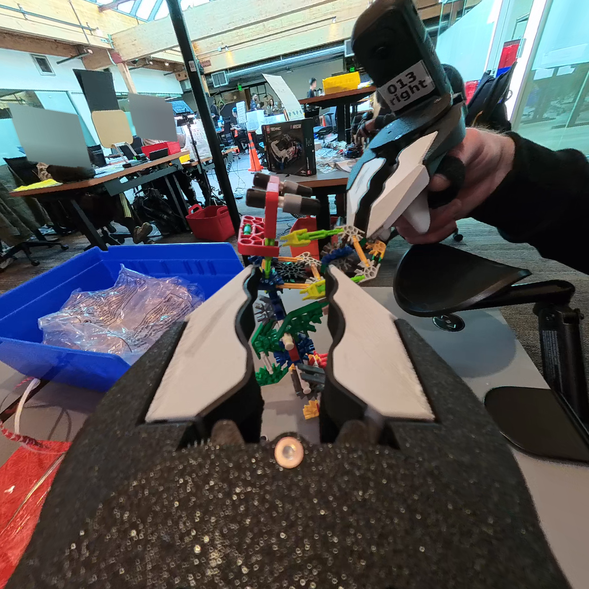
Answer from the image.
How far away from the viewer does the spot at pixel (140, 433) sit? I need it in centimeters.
5.8 cm
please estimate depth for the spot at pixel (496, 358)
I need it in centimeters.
26.3 cm
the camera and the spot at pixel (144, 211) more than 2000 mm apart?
yes
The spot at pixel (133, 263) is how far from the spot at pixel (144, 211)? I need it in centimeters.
281.0 cm
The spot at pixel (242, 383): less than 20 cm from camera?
yes
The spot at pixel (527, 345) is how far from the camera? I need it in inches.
42.3 in
